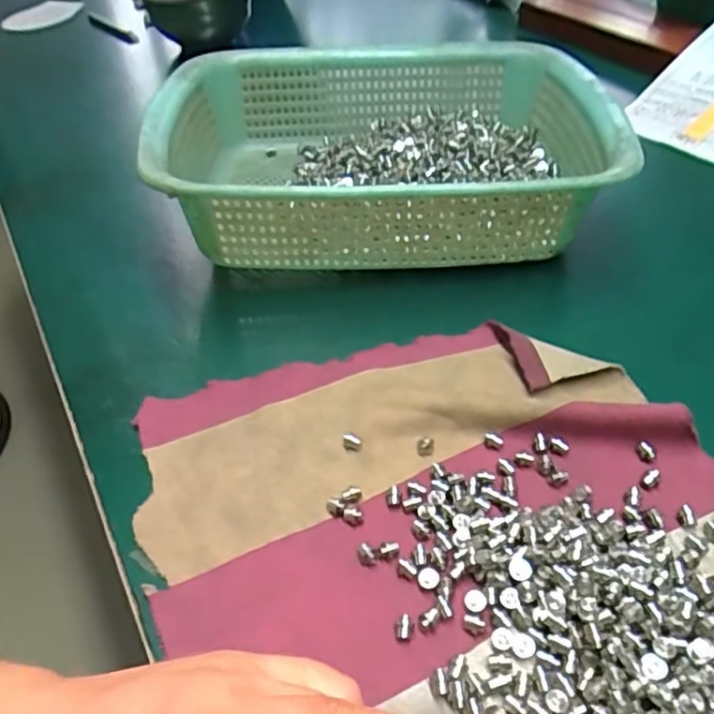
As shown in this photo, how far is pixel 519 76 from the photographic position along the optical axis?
0.465 metres

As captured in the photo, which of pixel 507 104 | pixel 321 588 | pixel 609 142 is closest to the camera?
pixel 321 588

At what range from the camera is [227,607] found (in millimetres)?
262

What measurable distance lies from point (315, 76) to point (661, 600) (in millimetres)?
413

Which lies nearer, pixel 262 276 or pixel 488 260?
pixel 488 260

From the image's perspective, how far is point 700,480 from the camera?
28.5cm

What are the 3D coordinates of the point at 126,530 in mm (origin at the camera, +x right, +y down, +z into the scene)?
(-106, 80, 291)

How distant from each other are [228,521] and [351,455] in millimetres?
66

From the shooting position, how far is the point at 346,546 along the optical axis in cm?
27.4

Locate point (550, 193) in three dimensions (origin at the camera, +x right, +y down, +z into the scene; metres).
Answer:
(0.105, -0.089, 0.343)

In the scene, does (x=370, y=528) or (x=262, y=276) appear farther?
(x=262, y=276)

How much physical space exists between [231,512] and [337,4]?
2.906ft

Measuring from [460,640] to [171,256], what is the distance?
322 millimetres

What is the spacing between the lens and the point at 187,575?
0.273 meters

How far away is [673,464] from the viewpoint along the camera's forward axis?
29.2 centimetres

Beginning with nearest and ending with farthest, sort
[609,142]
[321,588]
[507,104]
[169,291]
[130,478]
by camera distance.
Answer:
[321,588] → [130,478] → [609,142] → [169,291] → [507,104]

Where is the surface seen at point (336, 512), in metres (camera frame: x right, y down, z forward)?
(-0.009, 0.071, 0.288)

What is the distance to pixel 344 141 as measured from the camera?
48.7cm

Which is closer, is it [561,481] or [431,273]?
[561,481]

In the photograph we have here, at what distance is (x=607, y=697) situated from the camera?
8.66 inches

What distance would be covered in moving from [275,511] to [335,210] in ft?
0.547

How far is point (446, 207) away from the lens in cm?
35.0

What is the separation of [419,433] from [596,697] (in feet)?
0.445
